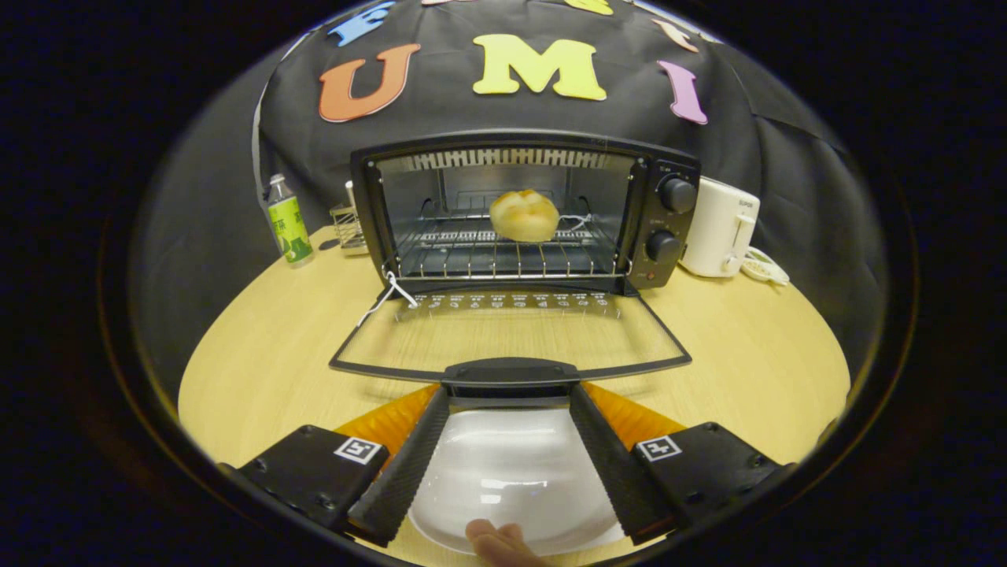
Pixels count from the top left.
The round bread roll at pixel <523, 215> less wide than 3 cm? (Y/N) N.
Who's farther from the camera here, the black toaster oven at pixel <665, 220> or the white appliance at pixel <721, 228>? The white appliance.
